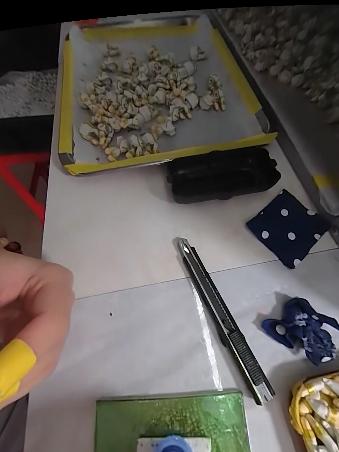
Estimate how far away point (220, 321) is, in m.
0.166
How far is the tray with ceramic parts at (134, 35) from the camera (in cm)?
29.9
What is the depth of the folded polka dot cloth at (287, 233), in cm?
20.5
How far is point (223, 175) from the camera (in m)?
0.209
